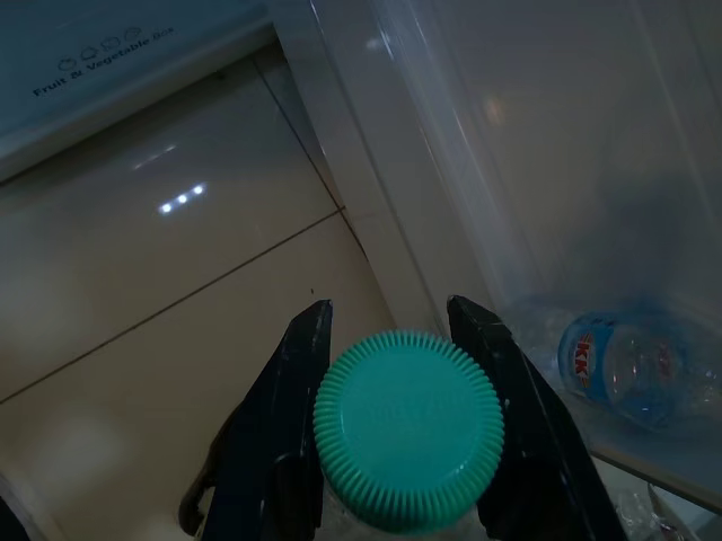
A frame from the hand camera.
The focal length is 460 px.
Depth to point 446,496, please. 61 mm
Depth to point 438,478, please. 62 mm
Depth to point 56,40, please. 478 mm
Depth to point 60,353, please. 625 mm
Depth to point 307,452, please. 69 mm
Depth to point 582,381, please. 277 mm
